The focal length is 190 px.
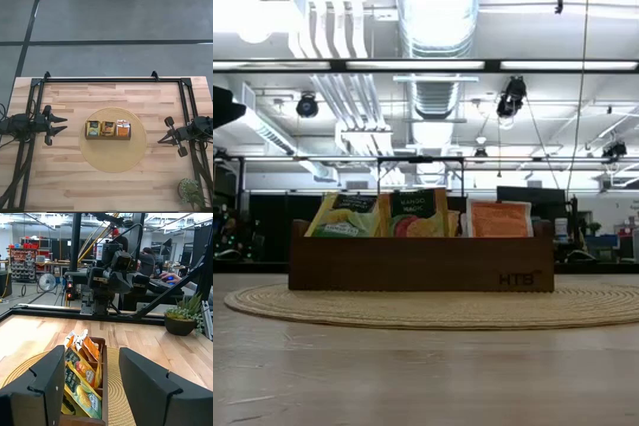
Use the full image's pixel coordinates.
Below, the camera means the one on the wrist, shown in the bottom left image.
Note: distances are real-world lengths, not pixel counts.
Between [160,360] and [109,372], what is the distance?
156mm

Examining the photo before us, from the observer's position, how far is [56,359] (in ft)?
0.272

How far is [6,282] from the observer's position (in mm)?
3541

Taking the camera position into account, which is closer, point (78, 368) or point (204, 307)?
point (78, 368)

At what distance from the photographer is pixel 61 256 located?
4.579 metres

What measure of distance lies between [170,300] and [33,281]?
4.340m

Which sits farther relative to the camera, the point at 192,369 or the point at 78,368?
the point at 192,369

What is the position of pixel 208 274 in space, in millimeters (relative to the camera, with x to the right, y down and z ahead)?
(348, -154, 720)

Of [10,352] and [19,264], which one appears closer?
[10,352]

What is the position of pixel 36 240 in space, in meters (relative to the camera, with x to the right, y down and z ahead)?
(-1.676, -1.910, 4.427)

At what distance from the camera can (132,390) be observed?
3.53 inches

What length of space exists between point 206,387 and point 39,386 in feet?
1.480

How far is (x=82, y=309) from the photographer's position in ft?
2.548

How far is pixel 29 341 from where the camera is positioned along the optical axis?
0.533 meters

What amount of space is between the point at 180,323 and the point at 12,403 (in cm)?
70.2

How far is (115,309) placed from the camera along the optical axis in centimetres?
77.6

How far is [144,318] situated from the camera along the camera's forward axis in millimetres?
784
